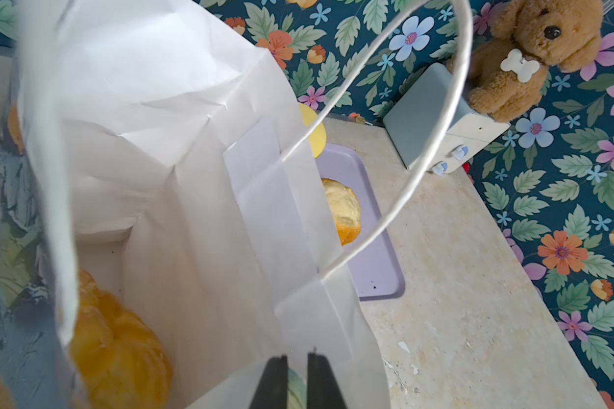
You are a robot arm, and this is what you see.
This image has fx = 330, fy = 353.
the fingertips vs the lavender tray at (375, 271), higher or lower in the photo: lower
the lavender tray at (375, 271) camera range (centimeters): 50.4
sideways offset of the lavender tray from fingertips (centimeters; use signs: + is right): 11.0
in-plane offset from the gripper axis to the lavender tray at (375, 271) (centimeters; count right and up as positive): 11.0, -25.0
